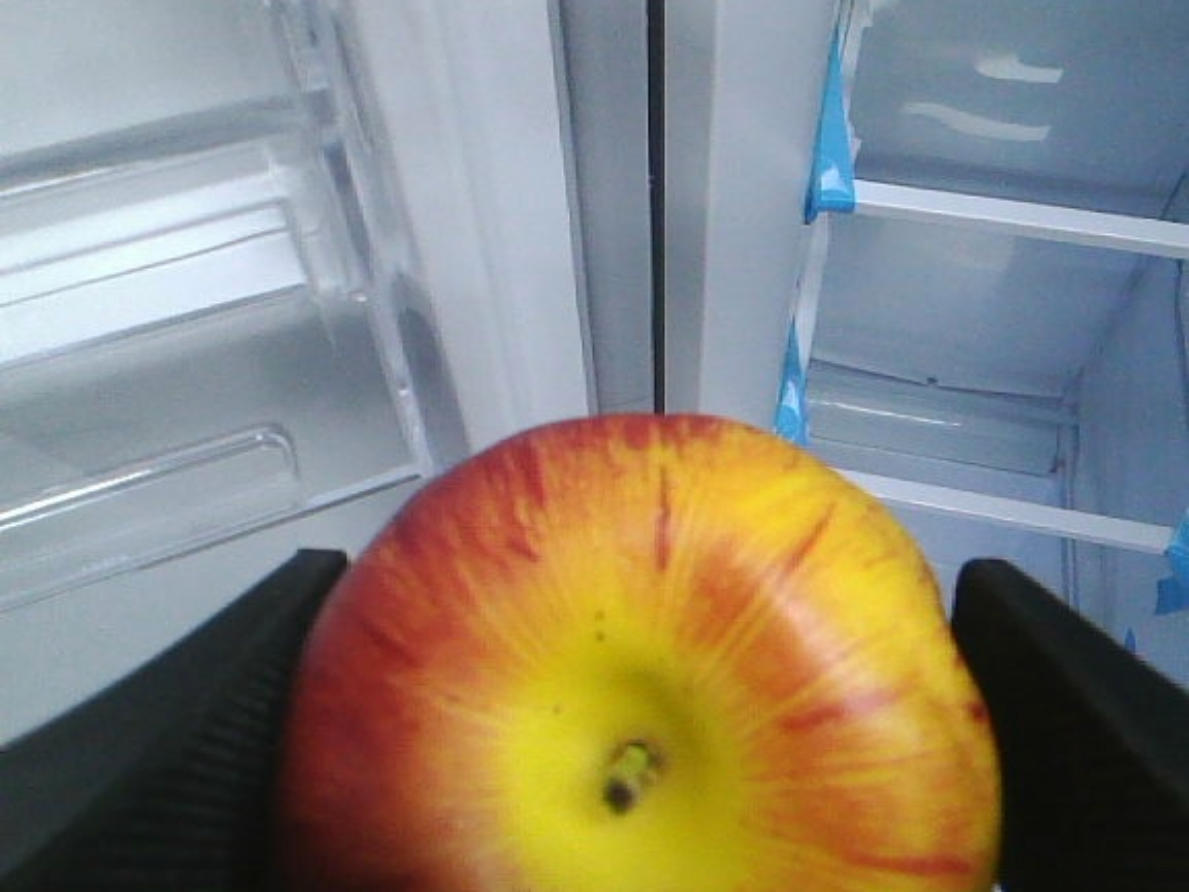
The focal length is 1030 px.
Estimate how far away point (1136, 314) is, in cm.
90.0
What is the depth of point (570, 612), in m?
0.090
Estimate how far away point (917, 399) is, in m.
1.078
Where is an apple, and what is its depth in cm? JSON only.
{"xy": [640, 665], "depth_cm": 8.9}
